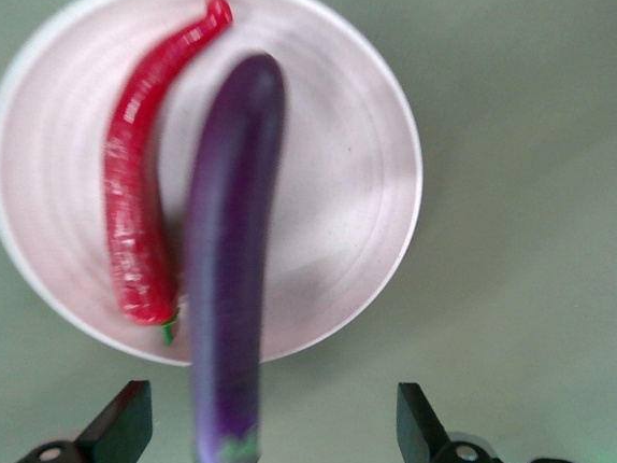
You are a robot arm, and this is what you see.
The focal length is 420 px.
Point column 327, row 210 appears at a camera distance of 236 millimetres.
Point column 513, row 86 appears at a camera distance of 226 millimetres.
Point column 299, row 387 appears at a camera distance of 300 millimetres.
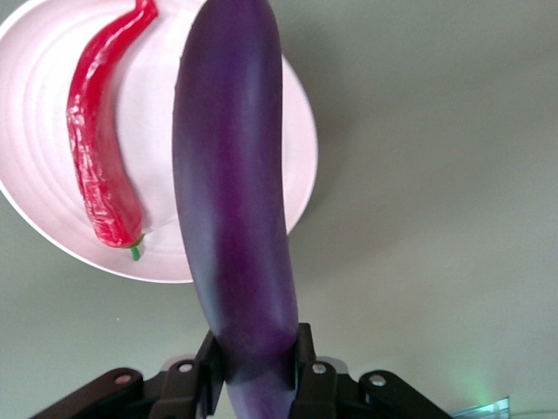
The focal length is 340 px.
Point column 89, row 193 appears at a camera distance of 212 millimetres.
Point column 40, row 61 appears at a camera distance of 184 millimetres.
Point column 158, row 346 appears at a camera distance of 342 millimetres.
